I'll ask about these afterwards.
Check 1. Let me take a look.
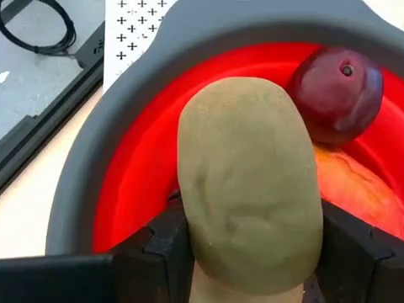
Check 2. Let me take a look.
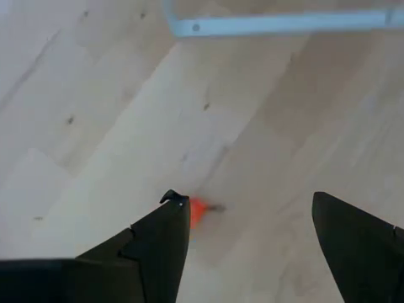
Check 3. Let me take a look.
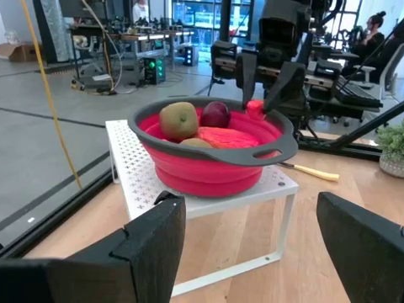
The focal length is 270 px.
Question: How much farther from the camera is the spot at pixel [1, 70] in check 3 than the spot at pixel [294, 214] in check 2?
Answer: 530.2cm

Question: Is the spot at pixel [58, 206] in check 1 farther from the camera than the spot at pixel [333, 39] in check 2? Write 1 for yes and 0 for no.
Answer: 0

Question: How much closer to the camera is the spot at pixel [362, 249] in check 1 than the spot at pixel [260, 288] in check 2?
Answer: 14.8cm

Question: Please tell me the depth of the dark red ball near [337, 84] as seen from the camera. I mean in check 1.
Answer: ~11.3cm

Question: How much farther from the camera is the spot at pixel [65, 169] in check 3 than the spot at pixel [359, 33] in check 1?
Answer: 222.3cm

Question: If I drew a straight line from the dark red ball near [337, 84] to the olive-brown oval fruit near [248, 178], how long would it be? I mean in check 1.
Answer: ~6.9cm

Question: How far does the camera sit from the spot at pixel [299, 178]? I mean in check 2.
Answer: ~21.6cm

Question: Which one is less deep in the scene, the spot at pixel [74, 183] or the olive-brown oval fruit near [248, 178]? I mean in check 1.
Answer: The olive-brown oval fruit near [248, 178]

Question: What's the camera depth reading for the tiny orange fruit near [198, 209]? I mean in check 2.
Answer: ~22.0cm

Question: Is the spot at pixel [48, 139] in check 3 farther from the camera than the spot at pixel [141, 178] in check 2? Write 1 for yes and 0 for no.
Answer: 1

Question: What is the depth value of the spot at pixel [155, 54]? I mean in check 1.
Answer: ~11.7cm

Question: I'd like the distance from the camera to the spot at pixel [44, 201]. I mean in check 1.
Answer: ~31.9cm

